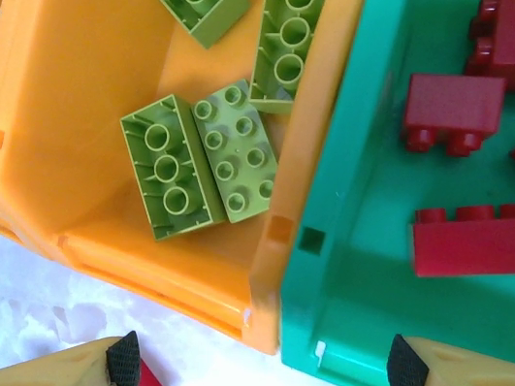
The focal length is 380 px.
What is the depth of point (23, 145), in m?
0.145
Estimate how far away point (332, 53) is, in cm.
10.5
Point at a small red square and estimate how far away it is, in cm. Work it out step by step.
Location: (452, 110)
Edge pixels: (452, 155), (456, 76)
Size in pixels = √((456 − 452)² + (155 − 76)²) = 79 px
True size ≈ 3.0 cm
Distance = focal length × true size / size in pixels = 380 × 3.0 / 79 = 14.4 cm
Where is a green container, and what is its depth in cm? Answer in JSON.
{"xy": [353, 294], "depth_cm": 17.2}
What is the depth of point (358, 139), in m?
0.100
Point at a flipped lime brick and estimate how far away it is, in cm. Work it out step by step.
Location: (173, 171)
Edge pixels: (151, 105), (191, 230)
Size in pixels = √((191 − 151)² + (230 − 105)²) = 131 px
True size ≈ 6.3 cm
Distance = focal length × true size / size in pixels = 380 × 6.3 / 131 = 18.3 cm
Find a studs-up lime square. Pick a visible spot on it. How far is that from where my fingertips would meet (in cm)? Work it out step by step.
Where the fingertips would meet: pixel (262, 355), depth ≈ 9.3 cm
Studs-up lime square: pixel (239, 151), depth ≈ 18.1 cm
Forward = object depth − fingertip depth = 18.1 − 9.3 = 8.8 cm
Right of the fingertips ≈ -1.1 cm
Down from the fingertips ≈ -6.4 cm
Total distance = √(forward² + right² + down²) = √(8.8² + (-1.1)² + (-6.4)²) = 10.9 cm
